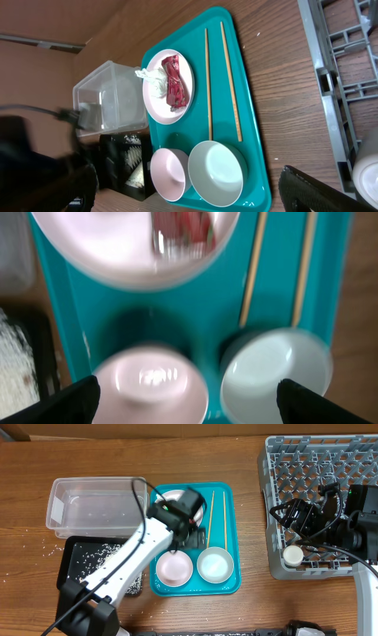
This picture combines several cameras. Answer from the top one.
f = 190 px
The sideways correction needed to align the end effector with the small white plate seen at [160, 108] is 7.5 centimetres to the left.
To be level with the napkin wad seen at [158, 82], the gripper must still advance 38.0 centimetres.
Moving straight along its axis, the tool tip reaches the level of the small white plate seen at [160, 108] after 38.9 centimetres.
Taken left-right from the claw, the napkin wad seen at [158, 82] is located 7.5 centimetres to the left.
